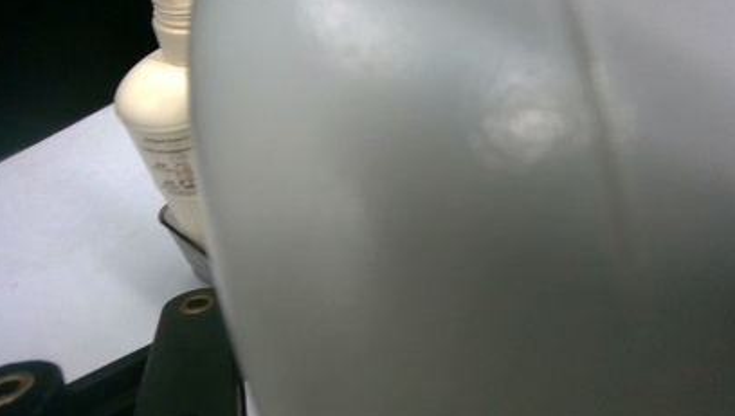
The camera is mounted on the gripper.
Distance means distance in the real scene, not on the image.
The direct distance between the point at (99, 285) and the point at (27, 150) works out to 21.3 centimeters.
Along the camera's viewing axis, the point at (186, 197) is 22.5 centimeters out.
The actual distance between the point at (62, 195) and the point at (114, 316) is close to 15.7 centimeters.
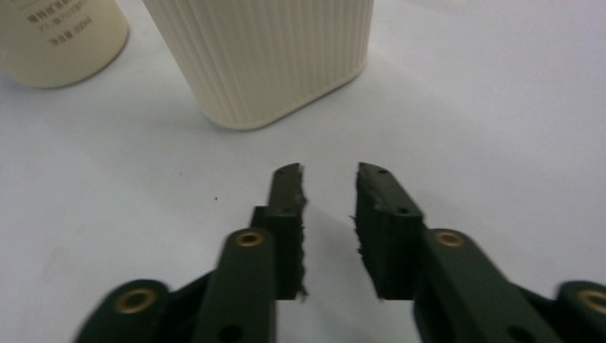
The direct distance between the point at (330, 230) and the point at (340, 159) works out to 3.5 centimeters.
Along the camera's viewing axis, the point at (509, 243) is 12.3 centimeters out.
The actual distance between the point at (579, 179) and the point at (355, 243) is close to 10.2 centimeters.
